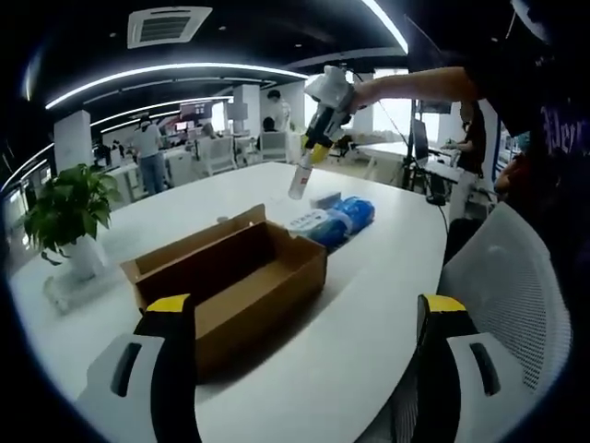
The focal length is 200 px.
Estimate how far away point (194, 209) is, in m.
0.66
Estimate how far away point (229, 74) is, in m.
4.35
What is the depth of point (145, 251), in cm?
41.0
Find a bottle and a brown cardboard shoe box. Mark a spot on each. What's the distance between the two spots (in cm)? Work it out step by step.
Bottle: at (304, 168), depth ≈ 41.3 cm
Brown cardboard shoe box: at (246, 272), depth ≈ 37.4 cm
Offset in the image plane ≈ 24.7 cm
Depth offset = 41.3 - 37.4 = 3.9 cm
Straight-line distance = √(offset in the image plane² + depth offset²) = √(24.7² + 3.9²) = 25.0 cm
